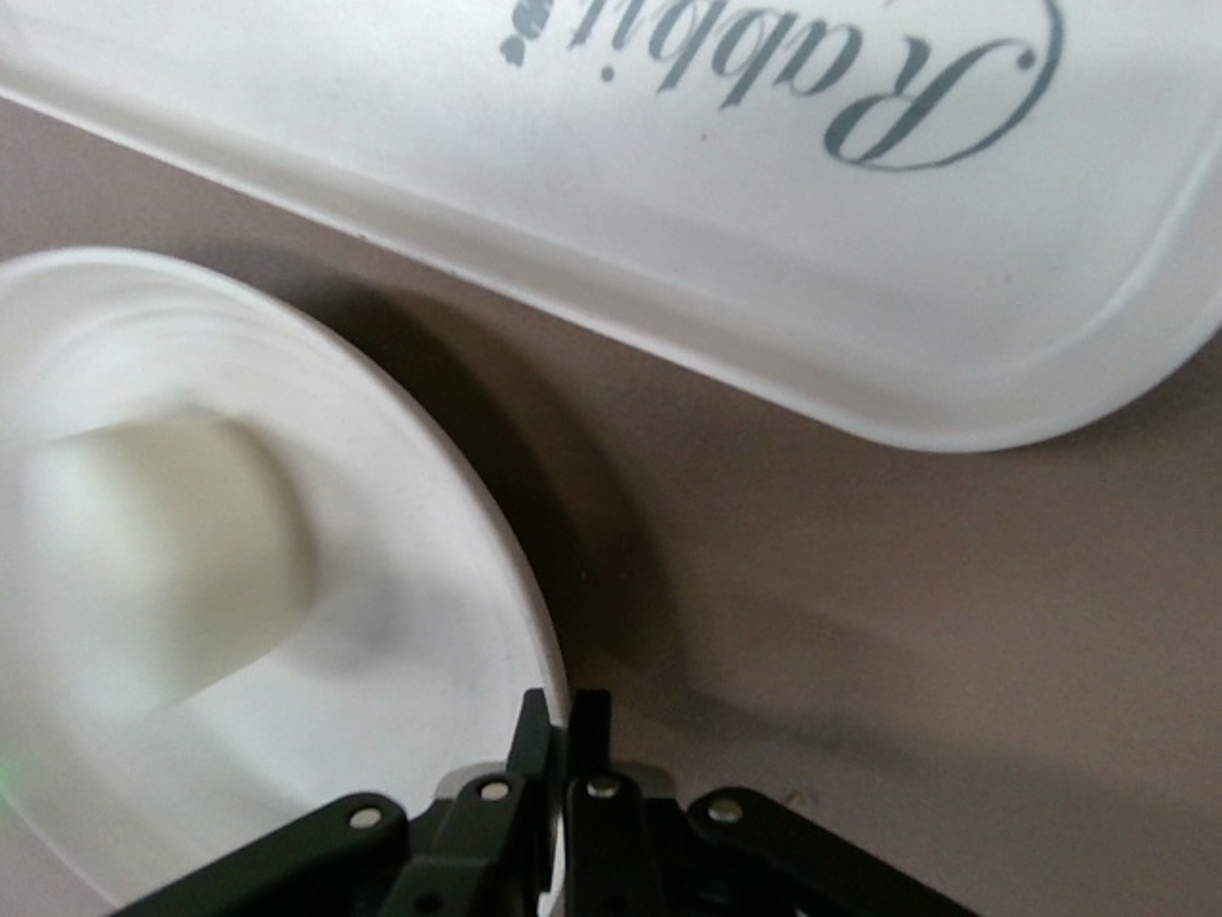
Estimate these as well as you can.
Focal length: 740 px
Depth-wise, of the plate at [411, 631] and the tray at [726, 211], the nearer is the tray.
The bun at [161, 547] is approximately 6 centimetres in width.
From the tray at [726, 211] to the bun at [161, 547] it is 13 centimetres.
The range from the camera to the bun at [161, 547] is 15 centimetres.
